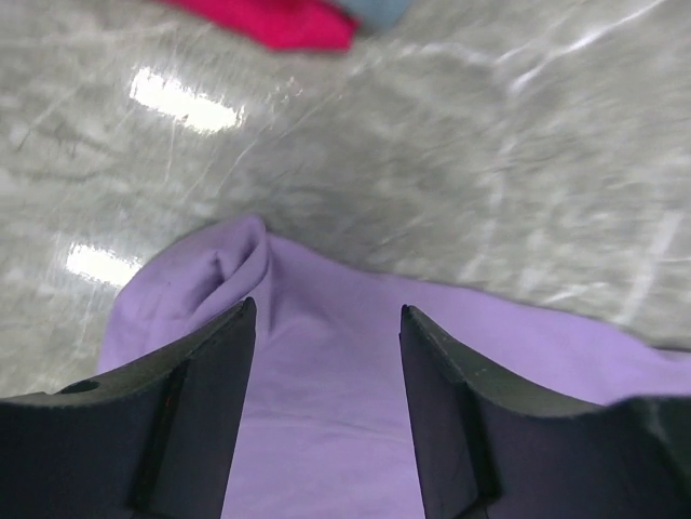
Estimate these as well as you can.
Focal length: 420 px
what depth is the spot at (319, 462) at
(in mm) 258 mm.
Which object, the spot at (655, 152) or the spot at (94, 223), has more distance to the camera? The spot at (655, 152).
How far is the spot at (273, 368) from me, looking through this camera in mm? 235 mm.
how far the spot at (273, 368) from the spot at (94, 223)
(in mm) 116 mm.
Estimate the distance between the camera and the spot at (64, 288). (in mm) 202 mm.
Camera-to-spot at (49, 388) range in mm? 213 mm.
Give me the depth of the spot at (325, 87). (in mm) 203 mm.
